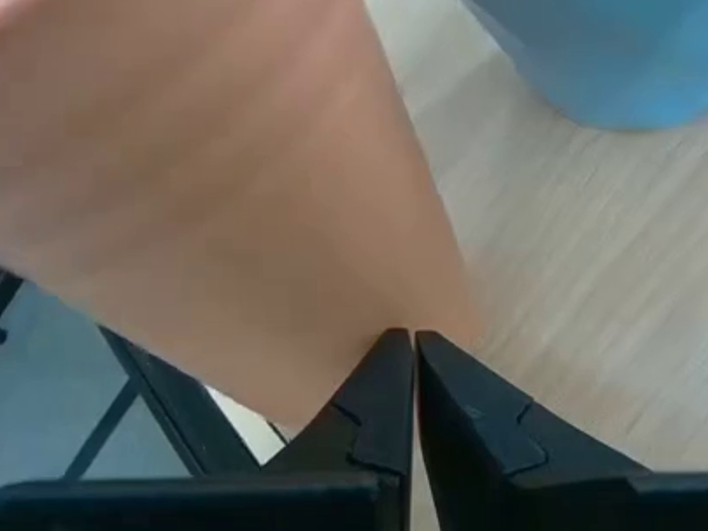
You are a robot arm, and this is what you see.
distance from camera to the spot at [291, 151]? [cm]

8

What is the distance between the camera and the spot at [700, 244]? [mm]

139

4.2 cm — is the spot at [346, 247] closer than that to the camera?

No.

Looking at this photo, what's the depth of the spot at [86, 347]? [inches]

71

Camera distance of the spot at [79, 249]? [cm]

8

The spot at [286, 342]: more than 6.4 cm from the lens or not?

Yes.

